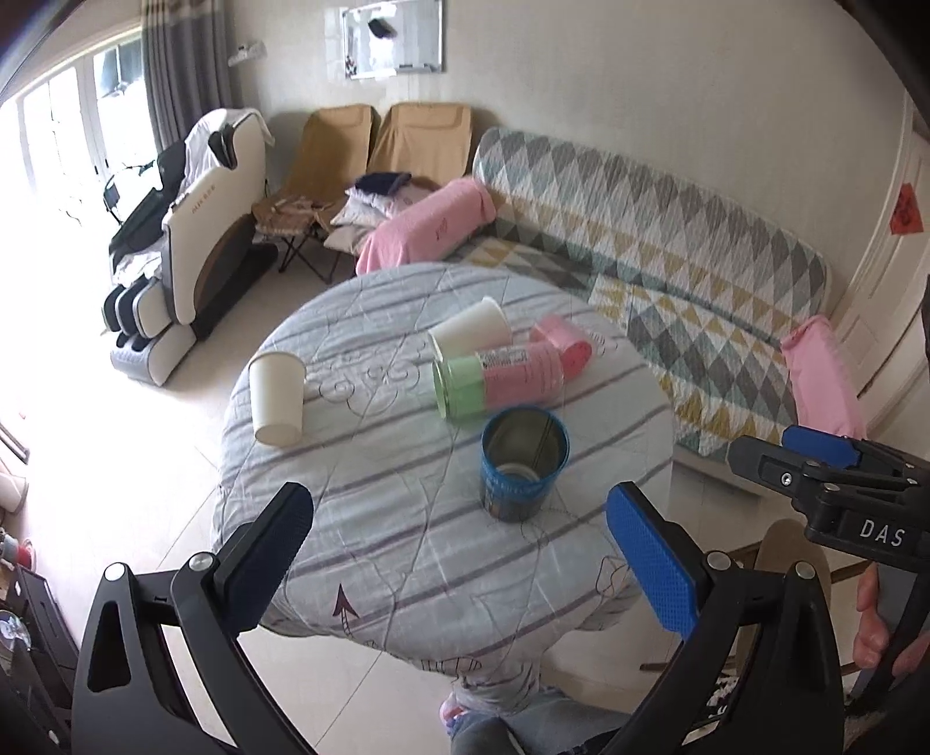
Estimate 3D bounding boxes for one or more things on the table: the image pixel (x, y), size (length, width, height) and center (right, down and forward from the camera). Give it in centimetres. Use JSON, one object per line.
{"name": "white paper cup", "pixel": [276, 378], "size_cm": [8.5, 6.3, 6.6], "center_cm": [-20.2, 2.8, 35.4]}

